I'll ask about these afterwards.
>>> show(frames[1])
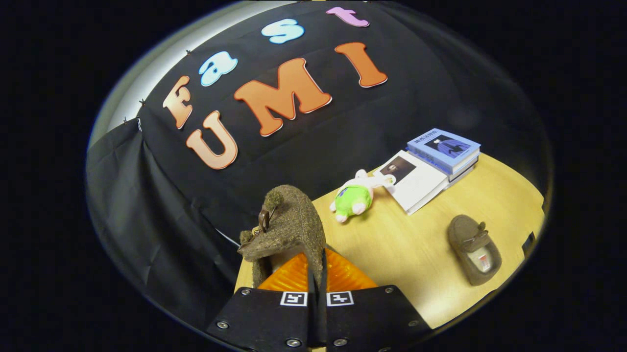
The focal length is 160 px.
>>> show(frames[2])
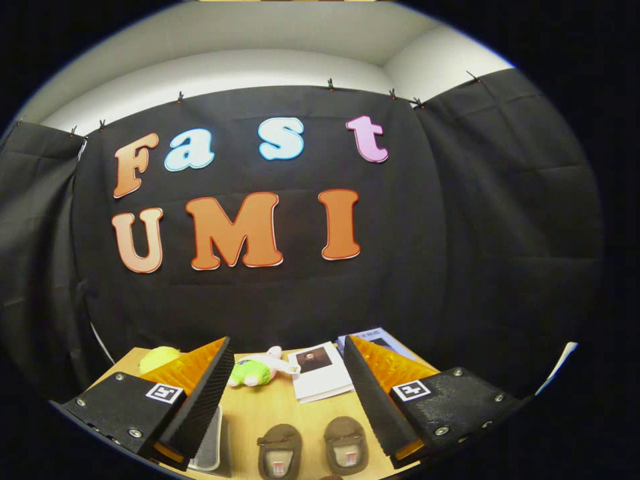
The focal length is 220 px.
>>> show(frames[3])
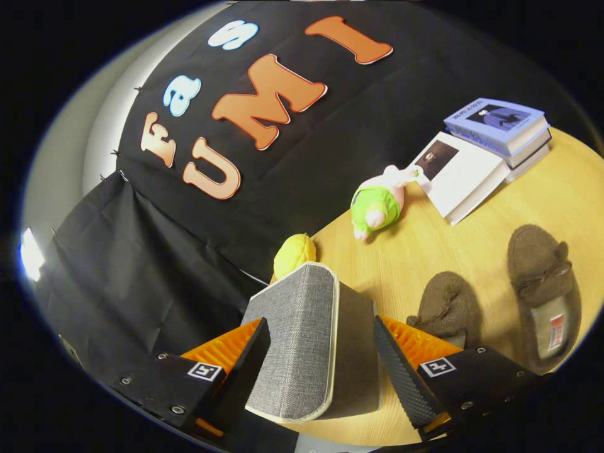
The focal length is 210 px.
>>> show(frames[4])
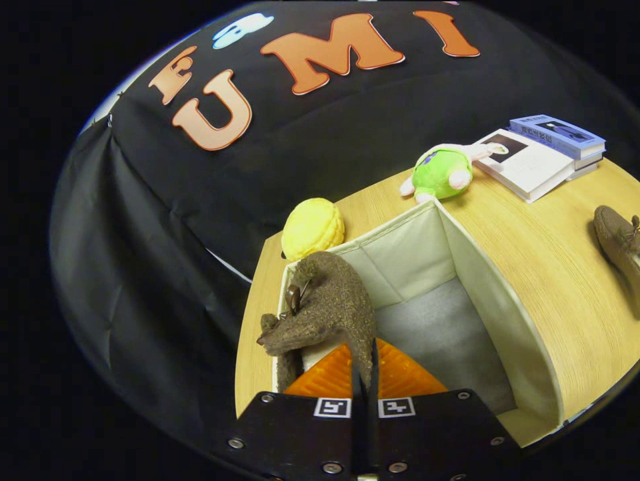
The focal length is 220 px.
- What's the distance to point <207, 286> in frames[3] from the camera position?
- 0.982 meters.
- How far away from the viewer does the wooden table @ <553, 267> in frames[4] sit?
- 0.173 meters.
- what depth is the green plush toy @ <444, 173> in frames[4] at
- 0.340 meters.
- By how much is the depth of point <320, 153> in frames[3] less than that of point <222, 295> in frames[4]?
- 0.150 meters.
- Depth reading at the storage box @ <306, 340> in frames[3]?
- 0.210 meters.
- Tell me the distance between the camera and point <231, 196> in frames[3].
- 0.923 meters.
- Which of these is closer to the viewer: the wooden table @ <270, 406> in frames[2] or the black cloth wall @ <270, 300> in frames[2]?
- The wooden table.
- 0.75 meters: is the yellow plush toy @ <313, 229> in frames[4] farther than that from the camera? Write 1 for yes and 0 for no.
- 0
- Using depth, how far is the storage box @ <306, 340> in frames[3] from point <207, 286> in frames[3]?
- 0.949 meters.
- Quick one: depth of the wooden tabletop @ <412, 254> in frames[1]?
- 0.300 meters.
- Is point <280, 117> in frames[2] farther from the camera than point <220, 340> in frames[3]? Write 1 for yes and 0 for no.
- 1
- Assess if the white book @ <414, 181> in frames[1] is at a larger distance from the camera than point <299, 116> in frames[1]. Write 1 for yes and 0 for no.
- 0
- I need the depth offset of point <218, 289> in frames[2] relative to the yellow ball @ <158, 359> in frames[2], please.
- 0.315 meters.
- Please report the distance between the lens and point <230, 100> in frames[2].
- 0.768 meters.
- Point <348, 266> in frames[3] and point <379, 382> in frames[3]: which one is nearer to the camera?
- Point <379, 382> in frames[3].
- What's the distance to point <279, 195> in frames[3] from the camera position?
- 0.862 meters.
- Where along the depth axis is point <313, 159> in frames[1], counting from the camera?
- 0.752 meters.
